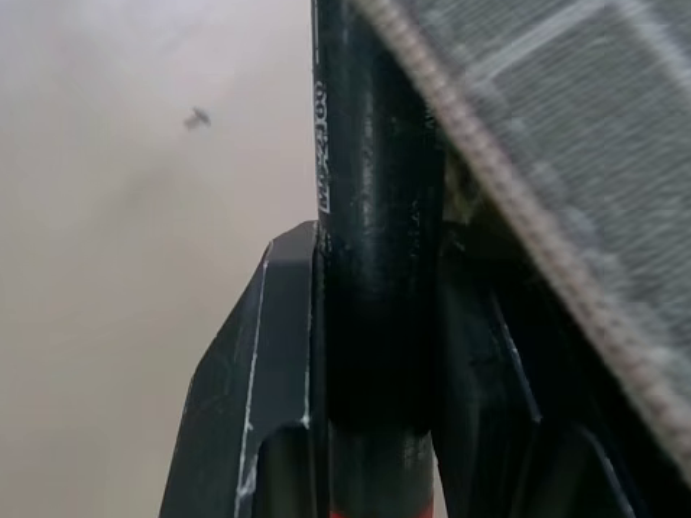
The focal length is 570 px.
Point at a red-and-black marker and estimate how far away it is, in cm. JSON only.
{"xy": [379, 151], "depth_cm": 7.0}
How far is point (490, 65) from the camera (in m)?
0.059
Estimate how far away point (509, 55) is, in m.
0.059
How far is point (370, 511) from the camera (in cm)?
8.3
